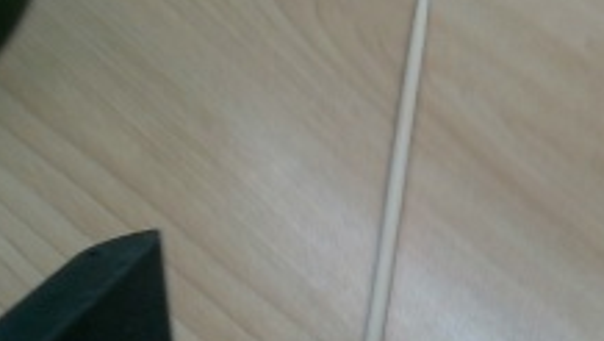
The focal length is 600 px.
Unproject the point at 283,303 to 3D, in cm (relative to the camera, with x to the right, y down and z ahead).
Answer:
(-0.5, 4.0, 18.2)

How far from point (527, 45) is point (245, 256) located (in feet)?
0.42

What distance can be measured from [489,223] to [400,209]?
2.8 cm

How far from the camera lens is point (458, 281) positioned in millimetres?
177

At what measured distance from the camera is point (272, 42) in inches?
9.16

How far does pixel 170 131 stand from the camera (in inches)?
8.59

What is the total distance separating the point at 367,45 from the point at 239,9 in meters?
0.05

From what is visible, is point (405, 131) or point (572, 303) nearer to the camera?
point (572, 303)

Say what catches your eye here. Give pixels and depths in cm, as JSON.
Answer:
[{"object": "thin wooden skewer", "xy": [383, 267], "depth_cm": 18.2}]

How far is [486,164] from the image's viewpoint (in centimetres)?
19.5

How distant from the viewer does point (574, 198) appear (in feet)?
0.60

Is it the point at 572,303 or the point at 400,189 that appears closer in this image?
the point at 572,303

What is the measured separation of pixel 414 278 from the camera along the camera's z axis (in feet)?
0.59

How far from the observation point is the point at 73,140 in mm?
222

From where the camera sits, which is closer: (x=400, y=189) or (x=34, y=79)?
(x=400, y=189)

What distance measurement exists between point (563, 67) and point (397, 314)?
109 millimetres

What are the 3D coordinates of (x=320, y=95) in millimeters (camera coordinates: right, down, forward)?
(7, -26, 218)

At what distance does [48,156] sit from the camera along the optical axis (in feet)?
0.72
